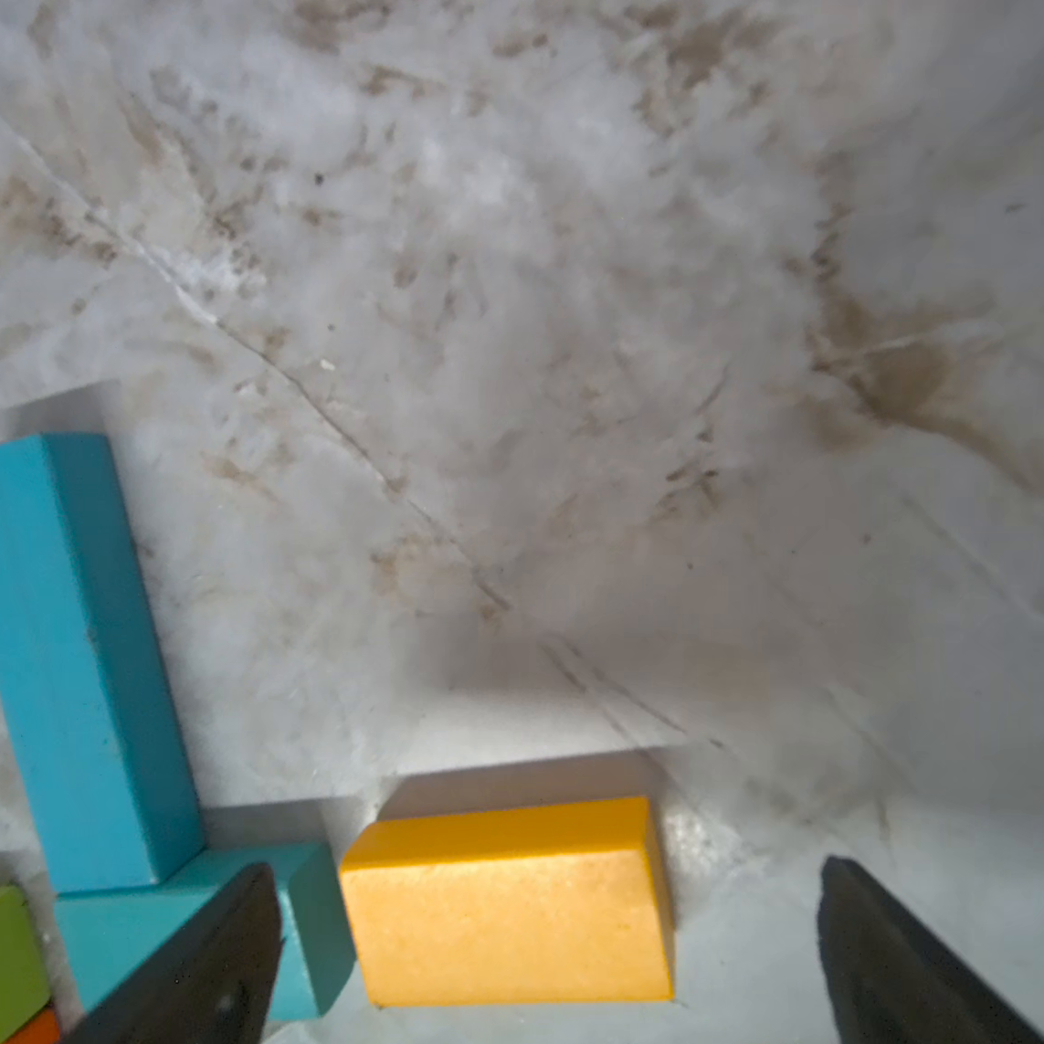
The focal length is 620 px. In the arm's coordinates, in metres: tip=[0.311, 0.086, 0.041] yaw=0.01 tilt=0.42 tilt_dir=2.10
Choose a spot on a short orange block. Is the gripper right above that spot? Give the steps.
Short orange block: pixel (510, 902)
Going straight down, the gripper lands at: (572, 847)
Error right in the picture ~ -0.011 m
Error up in the picture ~ -0.011 m
Picture right, in the arm's axes = (cos(yaw), sin(yaw)) = (cos(0.01), sin(0.01)) = (1.000, 0.010)
Picture up, in the arm's axes = (-sin(yaw), cos(yaw)) = (-0.010, 1.000)
Move = error right * picture right + error up * picture up = -0.011 * (1.000, 0.010) + (-0.011) * (-0.010, 1.000) = (-0.011, -0.011) m
Target = tip + move = (0.311, 0.086) + (-0.011, -0.011) = (0.300, 0.075) m
Length of the move = sqrt((-0.011)**2 + (-0.011)**2) = 0.016 m
Lined up (within 0.02 m)? 0.016 < 0.02, so yes
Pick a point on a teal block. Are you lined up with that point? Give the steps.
Teal block: pixel (311, 917)
Going straight down, the gripper lands at: (572, 847)
Error right in the picture ~ -0.055 m
Error up in the picture ~ -0.024 m
Picture right, in the arm's axes = (cos(yaw), sin(yaw)) = (cos(0.01), sin(0.01)) = (1.000, 0.010)
Picture up, in the arm's axes = (-sin(yaw), cos(yaw)) = (-0.010, 1.000)
Move = error right * picture right + error up * picture up = -0.055 * (1.000, 0.010) + (-0.024) * (-0.010, 1.000) = (-0.055, -0.025) m
Target = tip + move = (0.311, 0.086) + (-0.055, -0.025) = (0.256, 0.061) m
Length of the move = sqrt((-0.055)**2 + (-0.025)**2) = 0.060 m
Lined up (within 0.02 m)? 0.060 >= 0.02, so no
